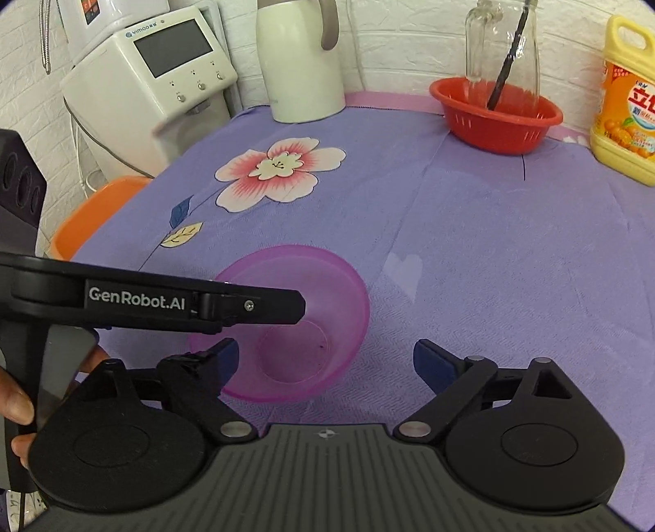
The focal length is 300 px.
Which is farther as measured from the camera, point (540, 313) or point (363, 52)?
point (363, 52)

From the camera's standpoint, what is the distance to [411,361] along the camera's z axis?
176 mm

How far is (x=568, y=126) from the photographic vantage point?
0.356 metres

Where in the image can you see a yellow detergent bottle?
(626, 107)

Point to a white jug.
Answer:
[299, 61]

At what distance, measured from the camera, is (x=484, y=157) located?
0.319 meters

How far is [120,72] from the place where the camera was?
1.236 feet

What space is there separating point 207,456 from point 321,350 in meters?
0.125

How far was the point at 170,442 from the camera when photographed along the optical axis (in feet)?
0.157

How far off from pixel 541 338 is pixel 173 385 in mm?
210

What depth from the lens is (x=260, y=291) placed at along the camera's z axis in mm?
133

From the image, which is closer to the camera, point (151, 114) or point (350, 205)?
point (350, 205)

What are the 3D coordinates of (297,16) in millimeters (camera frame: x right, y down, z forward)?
(-45, -367, 335)

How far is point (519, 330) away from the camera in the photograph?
17.4 centimetres

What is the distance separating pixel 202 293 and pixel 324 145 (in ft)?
1.072

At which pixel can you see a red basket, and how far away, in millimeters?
[495,115], 267 millimeters

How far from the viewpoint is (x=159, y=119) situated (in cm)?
44.5

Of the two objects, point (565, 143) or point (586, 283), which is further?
point (565, 143)

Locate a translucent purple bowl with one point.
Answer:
[311, 287]

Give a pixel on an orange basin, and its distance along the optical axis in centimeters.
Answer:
(94, 217), 61.7 centimeters

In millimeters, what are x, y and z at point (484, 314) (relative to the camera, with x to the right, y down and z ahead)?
(107, 33, 188)

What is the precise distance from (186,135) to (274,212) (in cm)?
43.3

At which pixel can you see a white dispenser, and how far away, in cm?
[156, 82], 41.0 cm
